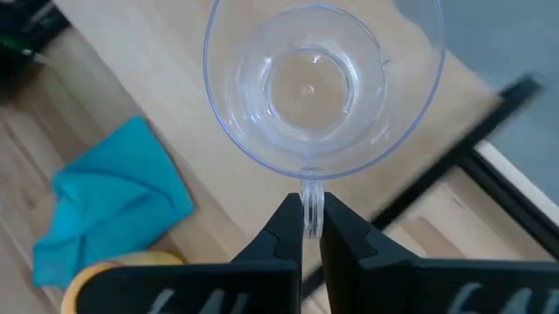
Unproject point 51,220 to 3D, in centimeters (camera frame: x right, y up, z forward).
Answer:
(-31.7, -8.5, 37.9)

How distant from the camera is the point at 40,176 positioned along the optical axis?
1.276 feet

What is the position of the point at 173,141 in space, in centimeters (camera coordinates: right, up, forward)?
(-8.6, 1.2, 21.8)

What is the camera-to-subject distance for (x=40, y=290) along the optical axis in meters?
0.367

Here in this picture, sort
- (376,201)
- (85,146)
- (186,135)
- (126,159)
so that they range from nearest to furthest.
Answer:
(376,201) → (186,135) → (126,159) → (85,146)

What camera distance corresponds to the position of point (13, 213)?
1.269 ft

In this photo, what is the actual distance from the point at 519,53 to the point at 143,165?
47.2 centimetres

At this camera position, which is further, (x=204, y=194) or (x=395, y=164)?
(x=204, y=194)

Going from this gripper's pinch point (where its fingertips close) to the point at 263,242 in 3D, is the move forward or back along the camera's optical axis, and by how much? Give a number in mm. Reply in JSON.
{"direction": "back", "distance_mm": 42}

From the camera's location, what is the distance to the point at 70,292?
0.256 m

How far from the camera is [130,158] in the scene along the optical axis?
0.356 metres

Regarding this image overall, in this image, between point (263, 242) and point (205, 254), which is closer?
point (263, 242)

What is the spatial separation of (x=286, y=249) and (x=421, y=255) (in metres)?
0.317

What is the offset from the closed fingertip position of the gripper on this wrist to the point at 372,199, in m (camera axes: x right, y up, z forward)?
(0.049, -0.010, 0.084)

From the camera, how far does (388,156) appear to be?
0.197 metres

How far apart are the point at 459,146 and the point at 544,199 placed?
0.229 metres

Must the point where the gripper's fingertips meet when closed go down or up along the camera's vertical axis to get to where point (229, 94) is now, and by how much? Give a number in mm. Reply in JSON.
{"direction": "up", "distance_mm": 64}

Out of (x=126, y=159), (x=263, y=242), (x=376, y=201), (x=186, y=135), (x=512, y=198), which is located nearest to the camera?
(x=263, y=242)

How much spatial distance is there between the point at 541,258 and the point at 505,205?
0.222ft

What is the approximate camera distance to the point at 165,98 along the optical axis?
0.726 feet

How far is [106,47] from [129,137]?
15.6cm

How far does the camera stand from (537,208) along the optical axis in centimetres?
30.9

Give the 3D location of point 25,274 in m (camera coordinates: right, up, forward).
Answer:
(-0.345, -0.156, 0.373)

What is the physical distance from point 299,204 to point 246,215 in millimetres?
117

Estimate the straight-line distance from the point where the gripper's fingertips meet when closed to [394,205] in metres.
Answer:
0.084

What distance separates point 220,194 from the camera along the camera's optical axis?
208 millimetres
